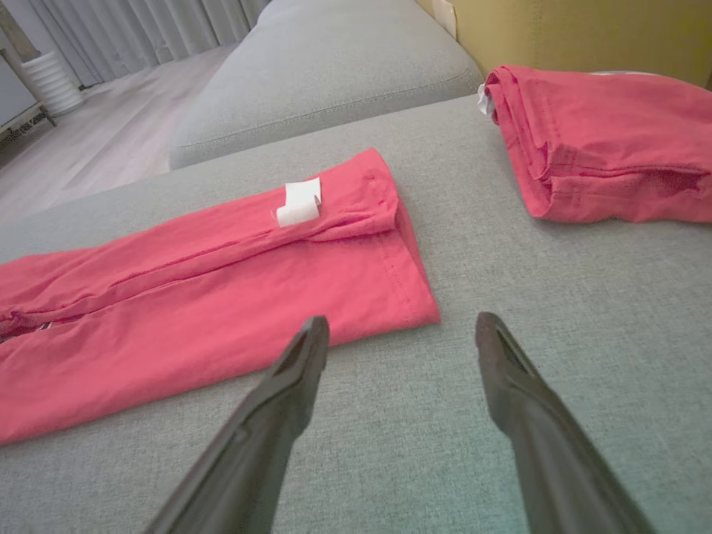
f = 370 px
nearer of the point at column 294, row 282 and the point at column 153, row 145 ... the point at column 294, row 282
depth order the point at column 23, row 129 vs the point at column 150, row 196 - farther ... the point at column 23, row 129
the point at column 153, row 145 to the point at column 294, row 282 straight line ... 1910 mm
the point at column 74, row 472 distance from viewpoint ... 182 mm
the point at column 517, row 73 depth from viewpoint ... 235 mm
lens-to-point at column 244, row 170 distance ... 370 mm
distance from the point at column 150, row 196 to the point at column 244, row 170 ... 98 mm
